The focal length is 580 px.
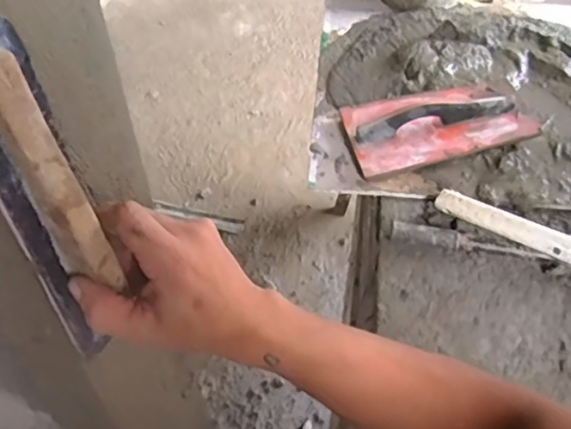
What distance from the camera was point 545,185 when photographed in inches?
34.26

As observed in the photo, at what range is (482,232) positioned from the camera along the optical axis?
817mm

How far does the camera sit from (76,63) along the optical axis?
11.89 inches

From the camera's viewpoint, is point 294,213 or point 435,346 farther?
point 294,213

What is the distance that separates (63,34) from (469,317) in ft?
2.038

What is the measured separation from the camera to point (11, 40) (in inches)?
9.71

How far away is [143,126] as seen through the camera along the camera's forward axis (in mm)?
2243

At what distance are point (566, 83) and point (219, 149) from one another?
1.354 meters

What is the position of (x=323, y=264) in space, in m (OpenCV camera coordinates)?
(0.118, 0.147, 1.784)

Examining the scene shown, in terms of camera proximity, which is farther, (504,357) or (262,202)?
(262,202)

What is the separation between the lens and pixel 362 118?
0.938m

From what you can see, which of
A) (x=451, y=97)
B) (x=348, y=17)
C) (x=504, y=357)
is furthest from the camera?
(x=348, y=17)

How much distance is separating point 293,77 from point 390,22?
1347 mm

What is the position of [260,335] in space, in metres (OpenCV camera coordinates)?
(-0.015, 0.073, 0.364)

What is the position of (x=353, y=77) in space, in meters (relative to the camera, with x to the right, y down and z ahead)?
(0.124, -0.253, 1.035)

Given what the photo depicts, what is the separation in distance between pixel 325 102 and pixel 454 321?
0.452m

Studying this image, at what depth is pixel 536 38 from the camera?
42.24 inches

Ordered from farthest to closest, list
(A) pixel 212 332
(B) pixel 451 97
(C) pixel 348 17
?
(C) pixel 348 17
(B) pixel 451 97
(A) pixel 212 332

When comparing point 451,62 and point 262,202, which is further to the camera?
point 262,202

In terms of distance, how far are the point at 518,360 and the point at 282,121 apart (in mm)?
1669

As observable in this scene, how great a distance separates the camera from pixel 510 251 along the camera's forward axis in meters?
0.793

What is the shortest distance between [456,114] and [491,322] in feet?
1.071

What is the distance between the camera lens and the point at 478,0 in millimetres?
1222
